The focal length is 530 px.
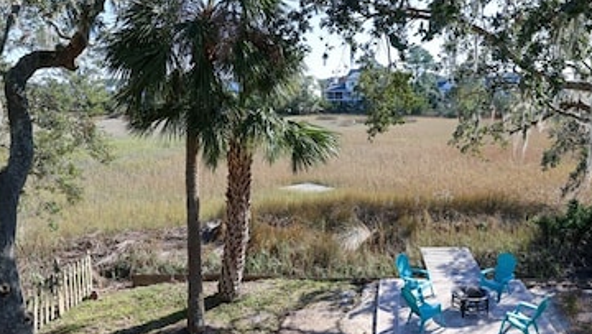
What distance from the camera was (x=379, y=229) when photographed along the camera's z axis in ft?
42.8

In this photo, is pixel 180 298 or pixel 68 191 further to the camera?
pixel 68 191

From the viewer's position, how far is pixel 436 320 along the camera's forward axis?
7652mm

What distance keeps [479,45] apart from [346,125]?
3418cm

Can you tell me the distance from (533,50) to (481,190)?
11.7 metres

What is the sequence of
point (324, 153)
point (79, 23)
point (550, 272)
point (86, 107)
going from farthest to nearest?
point (86, 107), point (550, 272), point (324, 153), point (79, 23)

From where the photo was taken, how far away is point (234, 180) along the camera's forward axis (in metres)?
8.38

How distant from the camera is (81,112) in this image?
12355 millimetres

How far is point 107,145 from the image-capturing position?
13.0 metres

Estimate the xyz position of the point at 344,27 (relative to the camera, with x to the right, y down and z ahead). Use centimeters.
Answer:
(53, -149, 553)

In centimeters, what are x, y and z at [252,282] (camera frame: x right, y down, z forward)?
(-77, 215, 1008)

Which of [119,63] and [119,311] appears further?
[119,311]

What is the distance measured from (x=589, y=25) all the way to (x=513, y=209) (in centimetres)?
1051

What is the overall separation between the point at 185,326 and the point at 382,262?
4661mm

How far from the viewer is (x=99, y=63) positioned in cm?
701

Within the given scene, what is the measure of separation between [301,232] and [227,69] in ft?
21.3

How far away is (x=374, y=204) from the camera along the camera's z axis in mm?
15091

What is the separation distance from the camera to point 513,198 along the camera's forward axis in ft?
49.5

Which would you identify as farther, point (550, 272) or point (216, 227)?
point (216, 227)

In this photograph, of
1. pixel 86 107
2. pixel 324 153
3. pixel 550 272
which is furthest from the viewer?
pixel 86 107

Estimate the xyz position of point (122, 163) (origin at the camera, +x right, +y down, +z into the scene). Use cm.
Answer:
(-740, -16, 2413)

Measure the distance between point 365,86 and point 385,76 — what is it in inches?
20.4

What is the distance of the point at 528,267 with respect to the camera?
1063 centimetres
